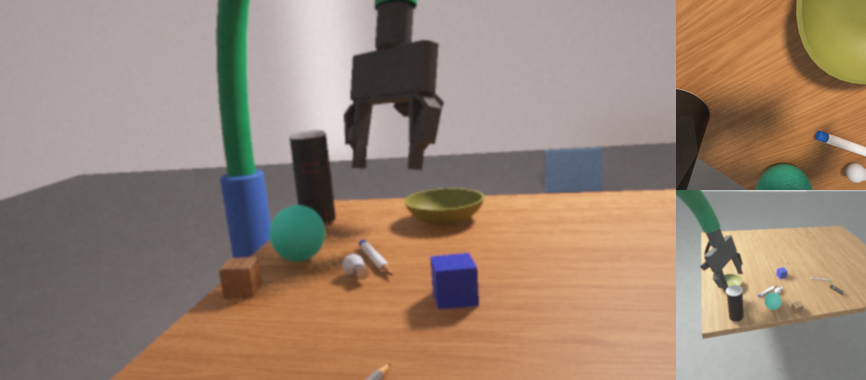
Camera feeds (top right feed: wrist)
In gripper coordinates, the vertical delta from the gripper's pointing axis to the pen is 3 inches down.
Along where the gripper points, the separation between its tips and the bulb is 4 inches.
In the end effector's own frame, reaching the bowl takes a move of 2 inches right, 2 inches up and 3 inches forward.
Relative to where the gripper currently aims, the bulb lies 3 inches right and 5 inches down.
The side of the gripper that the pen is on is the right.
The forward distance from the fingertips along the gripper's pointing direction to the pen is 4 inches.
